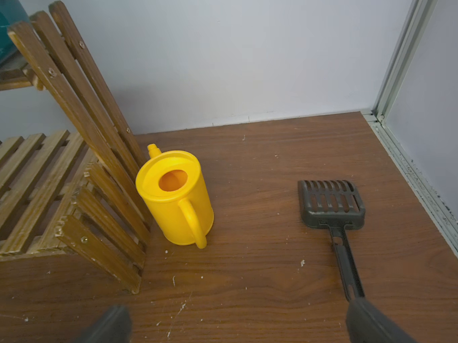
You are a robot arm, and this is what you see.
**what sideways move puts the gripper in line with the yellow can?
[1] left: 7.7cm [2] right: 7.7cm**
1

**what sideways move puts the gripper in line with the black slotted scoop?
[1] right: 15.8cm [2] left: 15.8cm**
1

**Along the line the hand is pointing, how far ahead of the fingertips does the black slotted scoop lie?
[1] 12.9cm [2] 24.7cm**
2

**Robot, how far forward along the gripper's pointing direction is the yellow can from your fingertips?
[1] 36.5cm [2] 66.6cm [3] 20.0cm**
3

